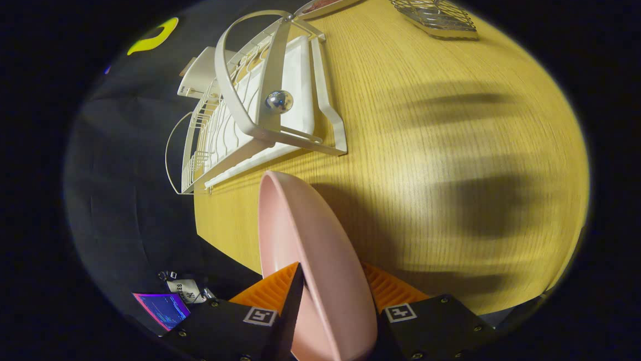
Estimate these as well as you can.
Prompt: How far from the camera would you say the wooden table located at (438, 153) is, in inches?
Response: 4.3 inches.

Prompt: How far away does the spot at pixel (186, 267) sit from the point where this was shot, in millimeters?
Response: Around 690 millimeters.

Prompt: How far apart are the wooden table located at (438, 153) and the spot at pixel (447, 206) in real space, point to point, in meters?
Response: I'd say 0.044 meters.

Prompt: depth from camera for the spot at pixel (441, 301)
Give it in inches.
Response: That's 2.1 inches.

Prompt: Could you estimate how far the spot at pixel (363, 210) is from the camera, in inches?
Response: 5.9 inches, roughly.

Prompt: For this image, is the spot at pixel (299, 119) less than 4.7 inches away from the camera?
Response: No.

